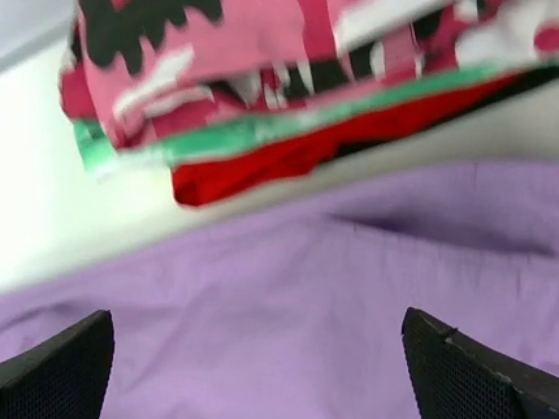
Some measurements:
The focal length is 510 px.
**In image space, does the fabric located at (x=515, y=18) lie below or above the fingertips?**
above

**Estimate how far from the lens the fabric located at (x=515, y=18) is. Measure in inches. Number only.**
9.5

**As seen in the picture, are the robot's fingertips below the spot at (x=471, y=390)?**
no

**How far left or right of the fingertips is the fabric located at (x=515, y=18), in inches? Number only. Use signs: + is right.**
4.9

